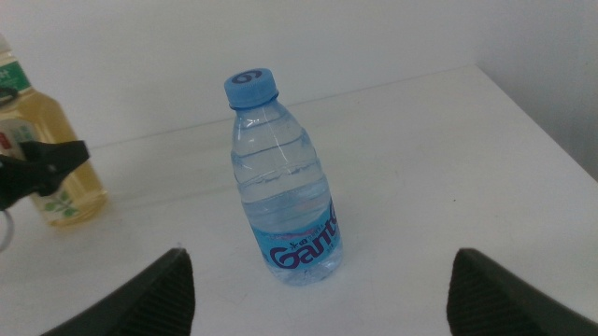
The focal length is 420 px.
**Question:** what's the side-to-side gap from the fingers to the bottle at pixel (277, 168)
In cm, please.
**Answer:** Roughly 2.1cm to the left for the bottle at pixel (277, 168).

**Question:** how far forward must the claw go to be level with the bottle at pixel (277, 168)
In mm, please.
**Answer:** Close to 160mm.

